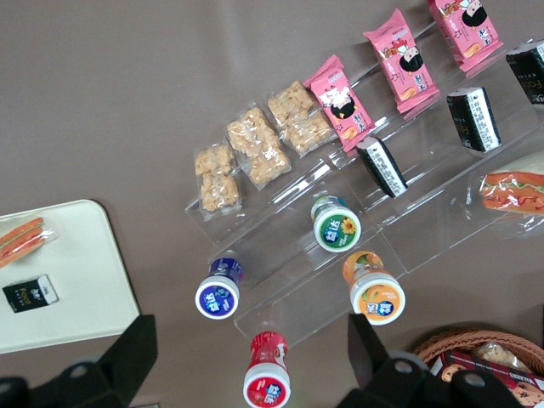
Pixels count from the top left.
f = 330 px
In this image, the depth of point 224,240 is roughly 58 cm.
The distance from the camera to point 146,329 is 13 cm.
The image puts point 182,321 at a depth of 62 cm.
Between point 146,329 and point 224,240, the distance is 45 cm.
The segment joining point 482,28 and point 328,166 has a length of 27 cm.
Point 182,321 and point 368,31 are 59 cm apart.
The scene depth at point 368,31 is 49 cm.
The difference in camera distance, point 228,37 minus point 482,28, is 7 cm.
